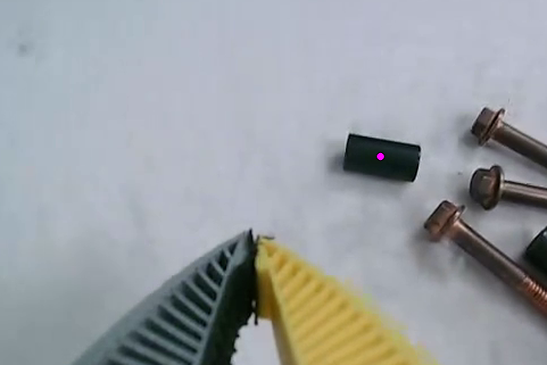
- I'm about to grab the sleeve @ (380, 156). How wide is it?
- 1.6 cm
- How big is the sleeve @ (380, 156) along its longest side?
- 3.1 cm
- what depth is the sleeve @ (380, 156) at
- 21.7 cm
